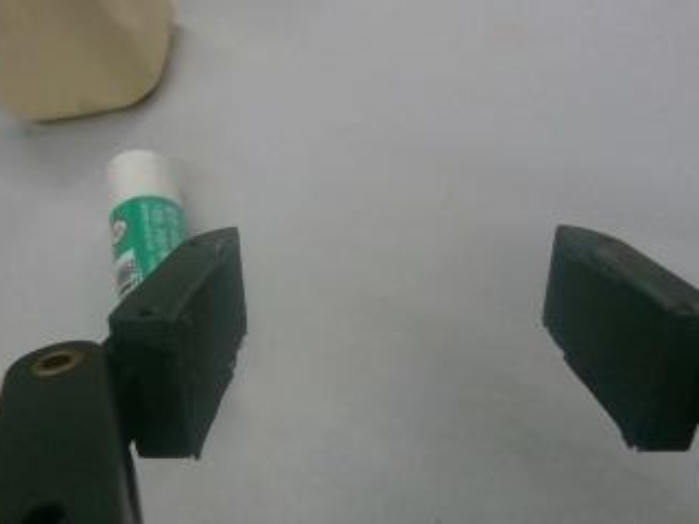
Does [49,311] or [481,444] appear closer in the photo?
[481,444]

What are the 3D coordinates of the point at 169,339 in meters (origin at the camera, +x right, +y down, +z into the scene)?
(-0.026, 0.011, 0.070)

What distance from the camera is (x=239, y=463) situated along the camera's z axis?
13.8 centimetres

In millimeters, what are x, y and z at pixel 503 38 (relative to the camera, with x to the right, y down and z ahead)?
(70, -101, 212)

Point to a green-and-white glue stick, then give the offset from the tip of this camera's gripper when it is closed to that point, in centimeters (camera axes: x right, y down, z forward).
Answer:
(143, 223), offset (-8.0, -2.1, 4.6)

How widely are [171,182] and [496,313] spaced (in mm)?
126

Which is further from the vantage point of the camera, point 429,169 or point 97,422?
point 429,169

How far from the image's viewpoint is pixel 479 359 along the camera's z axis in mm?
141

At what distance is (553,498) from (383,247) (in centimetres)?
9.1

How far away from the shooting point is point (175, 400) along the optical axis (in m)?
0.073

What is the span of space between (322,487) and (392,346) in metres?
0.045

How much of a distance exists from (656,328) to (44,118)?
0.853 ft

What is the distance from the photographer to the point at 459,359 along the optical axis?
142 mm

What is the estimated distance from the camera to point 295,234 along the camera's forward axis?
17.6 cm

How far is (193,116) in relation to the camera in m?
0.221

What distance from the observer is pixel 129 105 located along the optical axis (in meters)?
0.228

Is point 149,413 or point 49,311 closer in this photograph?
point 149,413

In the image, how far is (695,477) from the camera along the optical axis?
117 mm
